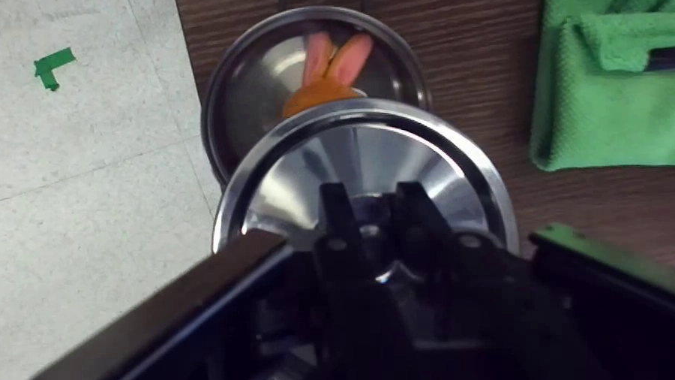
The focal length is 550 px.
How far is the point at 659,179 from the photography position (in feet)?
0.96

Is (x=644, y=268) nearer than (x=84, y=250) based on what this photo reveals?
Yes

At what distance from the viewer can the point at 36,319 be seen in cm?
109.8

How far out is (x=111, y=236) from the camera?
3.462 ft

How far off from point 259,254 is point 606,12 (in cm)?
21.3

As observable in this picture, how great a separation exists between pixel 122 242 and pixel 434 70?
0.94 metres

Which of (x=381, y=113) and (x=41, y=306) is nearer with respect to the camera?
(x=381, y=113)

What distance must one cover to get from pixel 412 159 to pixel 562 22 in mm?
105

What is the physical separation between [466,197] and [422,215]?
1.66 inches

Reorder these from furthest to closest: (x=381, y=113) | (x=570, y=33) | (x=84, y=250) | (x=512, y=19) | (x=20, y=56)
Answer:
(x=84, y=250), (x=20, y=56), (x=512, y=19), (x=570, y=33), (x=381, y=113)

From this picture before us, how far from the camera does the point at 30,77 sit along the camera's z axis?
944mm

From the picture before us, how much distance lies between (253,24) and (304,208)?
115 mm

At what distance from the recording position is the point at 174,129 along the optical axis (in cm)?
99.8

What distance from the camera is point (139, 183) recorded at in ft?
3.36

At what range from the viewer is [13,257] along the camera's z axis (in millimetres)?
1050

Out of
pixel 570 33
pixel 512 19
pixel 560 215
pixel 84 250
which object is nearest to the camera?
pixel 570 33

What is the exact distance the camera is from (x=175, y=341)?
3.67 inches

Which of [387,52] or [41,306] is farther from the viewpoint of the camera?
[41,306]

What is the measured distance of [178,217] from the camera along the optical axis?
41.59 inches

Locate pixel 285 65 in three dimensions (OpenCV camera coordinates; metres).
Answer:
(-0.024, -0.057, 0.250)

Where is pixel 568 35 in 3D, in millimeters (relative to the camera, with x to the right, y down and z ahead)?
(94, -63, 231)

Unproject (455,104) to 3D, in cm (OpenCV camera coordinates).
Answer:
(5.6, -4.2, 27.0)

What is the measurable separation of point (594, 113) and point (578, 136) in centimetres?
1.1
